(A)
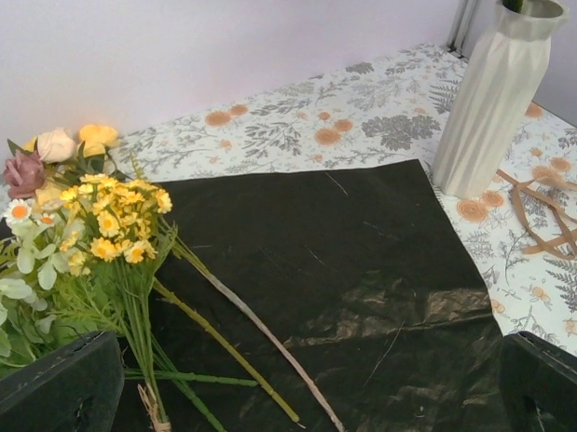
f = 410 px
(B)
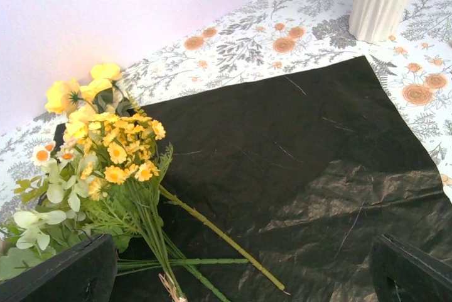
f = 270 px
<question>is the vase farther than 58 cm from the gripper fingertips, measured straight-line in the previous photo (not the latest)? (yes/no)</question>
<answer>no</answer>
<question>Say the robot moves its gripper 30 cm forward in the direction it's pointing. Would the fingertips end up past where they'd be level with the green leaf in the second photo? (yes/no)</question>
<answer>yes</answer>
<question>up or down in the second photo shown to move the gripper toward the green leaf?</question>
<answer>down</answer>
